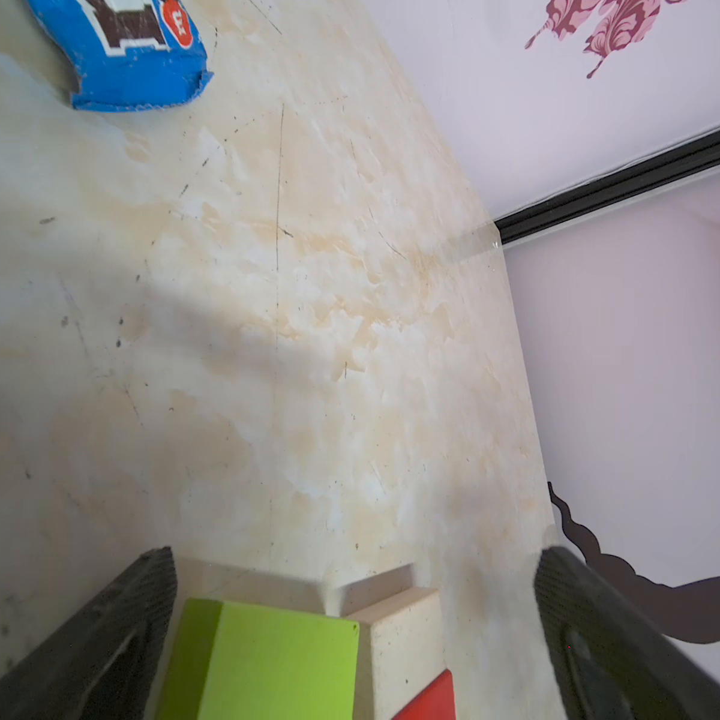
1. How far should you strafe to line up with the red block at (440,696)?
3.7 cm right
2. How far should you strafe to line up with the green block at (260,661)?
2.2 cm left
3. If we only count the gripper's forward direction, how far is the red block at (440,696) from the fingertips?
2.4 cm
4. For pointing straight at the green block at (260,661), is the needed shift up or down in the camera frame?
Down
5. Teleop question: on the wrist feed, do I drive up or down to aim at the red block at (440,696)?
Down
6. Give the depth of the green block at (260,661) relative to the camera.
9.8 cm
